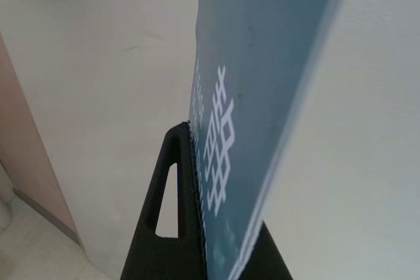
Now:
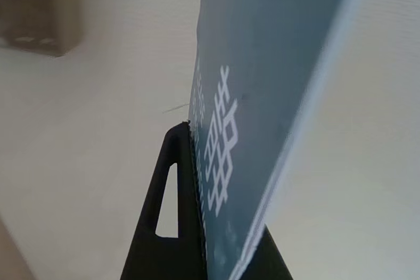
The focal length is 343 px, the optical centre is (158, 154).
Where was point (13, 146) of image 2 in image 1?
[41, 72]
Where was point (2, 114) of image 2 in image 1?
[33, 43]
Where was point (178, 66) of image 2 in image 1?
[125, 24]
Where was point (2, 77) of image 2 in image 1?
[31, 13]
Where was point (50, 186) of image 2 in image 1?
[65, 113]
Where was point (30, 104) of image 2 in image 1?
[47, 38]
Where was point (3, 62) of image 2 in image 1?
[30, 1]
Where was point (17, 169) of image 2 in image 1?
[45, 93]
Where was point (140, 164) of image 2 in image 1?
[115, 107]
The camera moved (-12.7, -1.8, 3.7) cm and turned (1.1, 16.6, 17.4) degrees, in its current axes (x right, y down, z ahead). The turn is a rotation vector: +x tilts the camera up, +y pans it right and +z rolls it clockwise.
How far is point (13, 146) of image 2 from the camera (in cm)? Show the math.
In image 1: (41, 72)
Lens distortion: small
Without the rotation = (41, 72) rotated by (-1.1, -16.6, -17.4) degrees = (-107, 127)
Disparity in x = -107 − 13 = -120 px
Pixels from centre = -107 − 158 = -265 px
Depth = (focal length × move right − pixels from centre × move ahead) ÷ disparity = (343 × (-12.7) − (-265) × 3.7) ÷ (-120) = (-4356.1 − (-980.5)) ÷ (-120) = -3375.6 ÷ (-120) = 28.1 cm
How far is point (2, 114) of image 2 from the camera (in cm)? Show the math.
In image 1: (33, 43)
Lens distortion: small
Without the rotation = (33, 43) rotated by (-1.1, -16.6, -17.4) degrees = (-129, 97)
Disparity in x = -129 − 2 = -131 px
Pixels from centre = -129 − 158 = -287 px
Depth = (focal length × move right − pixels from centre × move ahead) ÷ disparity = (343 × (-12.7) − (-287) × 3.7) ÷ (-131) = (-4356.1 − (-1061.9)) ÷ (-131) = -3294.2 ÷ (-131) = 25.1 cm
